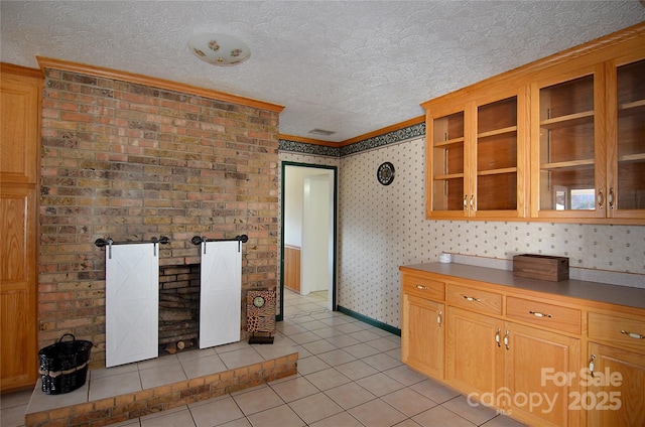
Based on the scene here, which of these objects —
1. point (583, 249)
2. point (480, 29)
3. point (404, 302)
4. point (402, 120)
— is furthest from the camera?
point (402, 120)

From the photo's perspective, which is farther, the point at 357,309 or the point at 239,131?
the point at 357,309

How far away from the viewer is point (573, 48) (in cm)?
214

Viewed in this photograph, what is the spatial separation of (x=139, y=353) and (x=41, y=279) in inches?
36.1

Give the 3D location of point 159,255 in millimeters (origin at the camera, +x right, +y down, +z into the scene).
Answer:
(-1399, 359, 2816)

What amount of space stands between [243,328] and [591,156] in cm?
314

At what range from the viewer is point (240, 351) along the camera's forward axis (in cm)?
293

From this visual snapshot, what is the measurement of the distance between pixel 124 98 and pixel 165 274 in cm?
154

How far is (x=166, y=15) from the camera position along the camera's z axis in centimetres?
183

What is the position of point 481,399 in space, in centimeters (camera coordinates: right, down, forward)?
(115, 135, 238)

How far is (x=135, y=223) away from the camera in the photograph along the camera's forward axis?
2729 millimetres

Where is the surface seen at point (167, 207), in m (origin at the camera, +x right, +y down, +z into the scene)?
(-1.35, -0.05, 2.86)

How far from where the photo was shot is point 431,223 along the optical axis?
3.54m

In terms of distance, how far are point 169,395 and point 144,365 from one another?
16.4 inches

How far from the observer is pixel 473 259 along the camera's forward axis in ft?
10.2

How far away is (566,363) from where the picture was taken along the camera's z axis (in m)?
1.95

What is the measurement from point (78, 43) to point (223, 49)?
3.18ft

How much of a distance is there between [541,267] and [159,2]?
2.94m

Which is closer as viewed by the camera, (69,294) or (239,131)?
(69,294)

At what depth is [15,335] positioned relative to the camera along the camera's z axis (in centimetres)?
255

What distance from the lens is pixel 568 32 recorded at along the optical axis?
1.97m

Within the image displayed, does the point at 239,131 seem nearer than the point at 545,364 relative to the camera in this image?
No

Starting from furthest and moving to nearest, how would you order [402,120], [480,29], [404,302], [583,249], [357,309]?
[357,309]
[402,120]
[404,302]
[583,249]
[480,29]
